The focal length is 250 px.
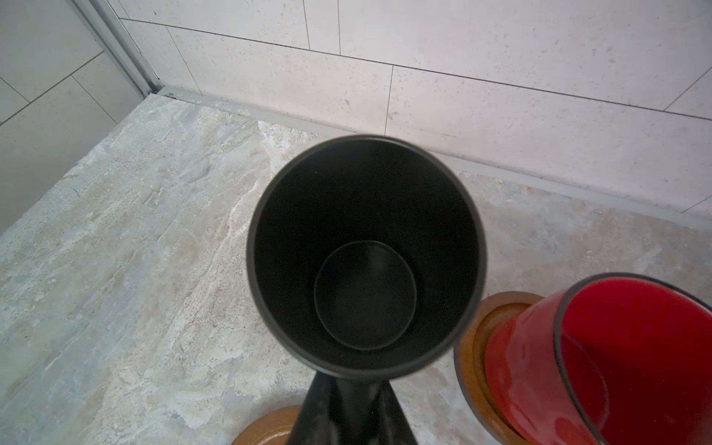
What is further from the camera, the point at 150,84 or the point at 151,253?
the point at 150,84

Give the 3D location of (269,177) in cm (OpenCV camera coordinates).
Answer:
(-8.9, -6.5, 29.7)

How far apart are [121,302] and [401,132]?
1.152 ft

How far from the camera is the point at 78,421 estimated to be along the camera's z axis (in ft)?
0.64

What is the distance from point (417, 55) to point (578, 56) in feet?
0.43

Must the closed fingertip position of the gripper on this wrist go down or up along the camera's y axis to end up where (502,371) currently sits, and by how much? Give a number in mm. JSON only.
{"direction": "down", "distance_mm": 31}

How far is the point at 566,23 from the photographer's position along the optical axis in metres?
0.19

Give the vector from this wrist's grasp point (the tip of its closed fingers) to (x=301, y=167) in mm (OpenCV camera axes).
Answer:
(-17, -77, 7)

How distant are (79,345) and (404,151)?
1.025 feet

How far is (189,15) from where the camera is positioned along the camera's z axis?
12.21 inches

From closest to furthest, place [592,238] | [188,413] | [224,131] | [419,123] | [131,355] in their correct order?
[188,413] < [131,355] < [592,238] < [419,123] < [224,131]

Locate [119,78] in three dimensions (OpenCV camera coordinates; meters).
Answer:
(-0.351, -0.231, 0.391)

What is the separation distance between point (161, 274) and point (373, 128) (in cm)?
29.2

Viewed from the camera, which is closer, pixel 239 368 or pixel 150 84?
pixel 239 368

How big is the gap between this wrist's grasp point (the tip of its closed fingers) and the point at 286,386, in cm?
12.9

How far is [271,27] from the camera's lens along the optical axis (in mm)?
284

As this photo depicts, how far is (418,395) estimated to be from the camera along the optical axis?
0.19m

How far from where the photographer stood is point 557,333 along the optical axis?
119 mm

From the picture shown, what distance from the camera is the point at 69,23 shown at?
12.88 inches

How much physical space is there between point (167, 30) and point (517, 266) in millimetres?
503

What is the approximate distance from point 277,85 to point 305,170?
302 mm

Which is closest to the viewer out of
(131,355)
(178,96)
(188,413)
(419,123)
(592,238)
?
(188,413)

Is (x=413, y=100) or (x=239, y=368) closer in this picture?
(x=239, y=368)

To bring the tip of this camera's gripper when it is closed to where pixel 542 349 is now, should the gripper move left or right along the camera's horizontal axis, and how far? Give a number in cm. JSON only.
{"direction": "right", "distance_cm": 9.9}

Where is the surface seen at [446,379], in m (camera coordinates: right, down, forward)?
(0.080, 0.105, 0.195)

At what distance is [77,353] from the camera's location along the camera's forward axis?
0.22m

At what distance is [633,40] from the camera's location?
18.8cm
